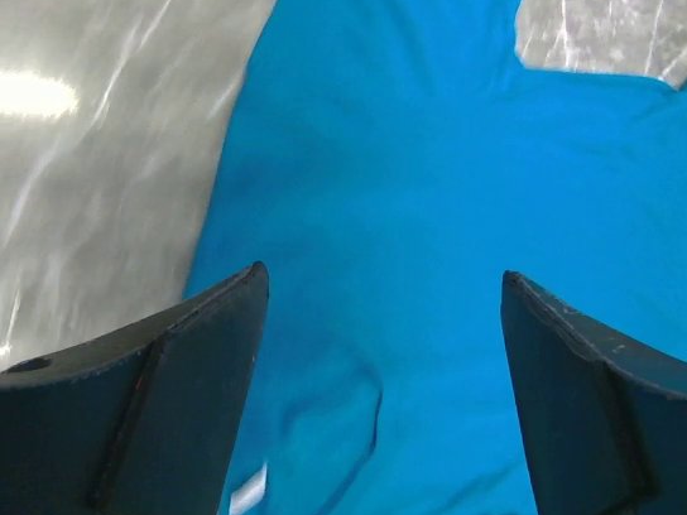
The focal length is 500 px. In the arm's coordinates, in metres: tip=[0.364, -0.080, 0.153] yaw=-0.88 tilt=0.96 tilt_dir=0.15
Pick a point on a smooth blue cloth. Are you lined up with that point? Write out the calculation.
Smooth blue cloth: pixel (402, 167)
Going straight down, the gripper lands at: (239, 232)
Error right in the image ≈ 0.104 m
Error up in the image ≈ 0.036 m
Image right, in the arm's axes = (cos(yaw), sin(yaw)) = (cos(-0.88), sin(-0.88)) = (0.637, -0.771)
Image up, in the arm's axes = (-sin(yaw), cos(yaw)) = (0.771, 0.637)
Move = error right * image right + error up * image up = 0.104 * (0.637, -0.771) + 0.036 * (0.771, 0.637) = (0.094, -0.057) m
Goal = tip + move = (0.364, -0.080) + (0.094, -0.057) = (0.458, -0.137) m
Distance to move = sqrt(0.094^2 + (-0.057)^2) = 0.110 m
Lined up (within 0.02 m)? 0.110 >= 0.02, so no
